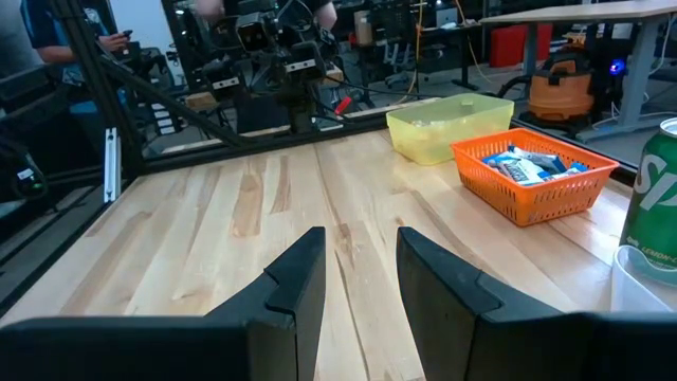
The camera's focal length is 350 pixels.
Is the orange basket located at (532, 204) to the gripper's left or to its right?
Right, judging by the image.
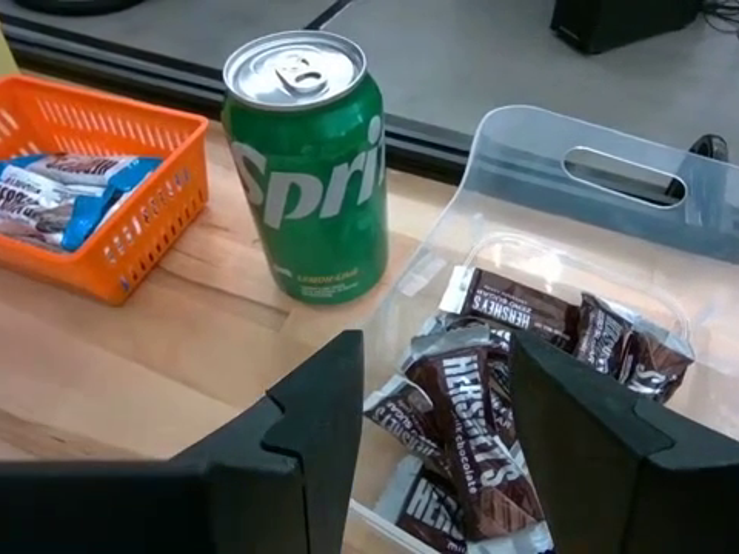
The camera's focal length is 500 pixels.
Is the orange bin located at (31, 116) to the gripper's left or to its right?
Left, judging by the image.
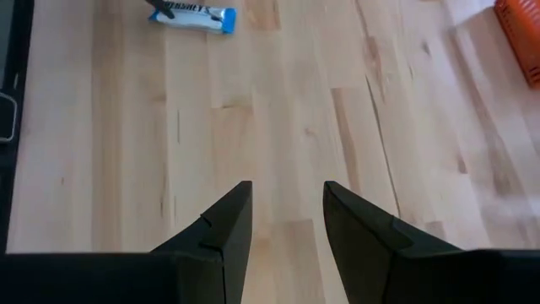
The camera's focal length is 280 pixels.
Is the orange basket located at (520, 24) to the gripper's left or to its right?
Right, judging by the image.
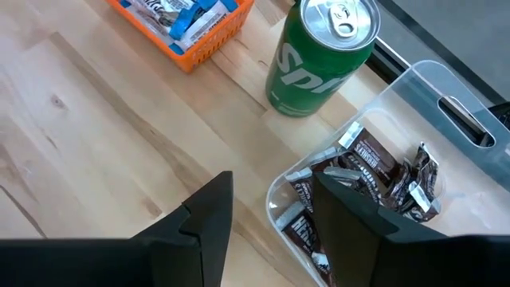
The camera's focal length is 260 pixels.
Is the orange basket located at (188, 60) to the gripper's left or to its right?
Left, judging by the image.
